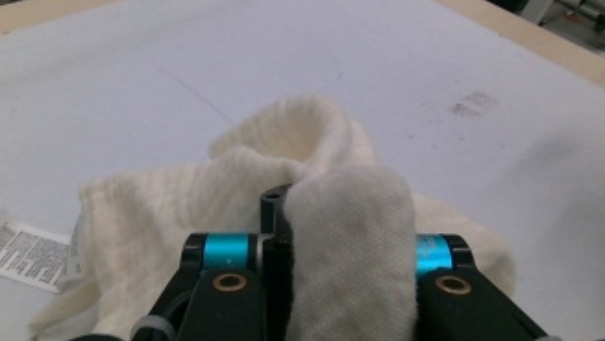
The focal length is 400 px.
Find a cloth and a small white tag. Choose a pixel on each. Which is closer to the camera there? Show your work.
Cloth: pixel (300, 145), depth ≈ 14.8 cm
Small white tag: pixel (13, 251), depth ≈ 20.3 cm
Compare the depths: 14.8 < 20.3
Closer: cloth
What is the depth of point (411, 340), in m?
0.069
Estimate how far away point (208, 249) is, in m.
0.086
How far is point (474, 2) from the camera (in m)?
0.514
